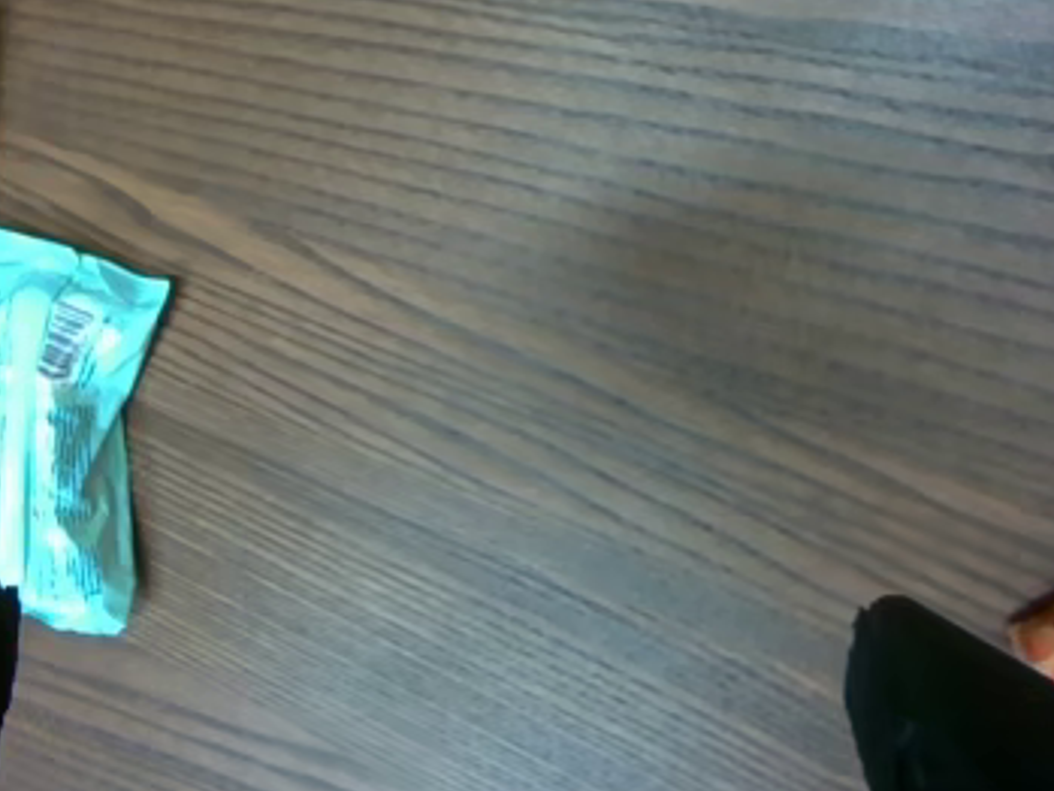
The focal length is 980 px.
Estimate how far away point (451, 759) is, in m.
0.31
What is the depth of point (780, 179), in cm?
25.3
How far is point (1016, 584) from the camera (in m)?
0.25
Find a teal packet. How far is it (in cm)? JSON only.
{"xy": [49, 315], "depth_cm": 30.2}
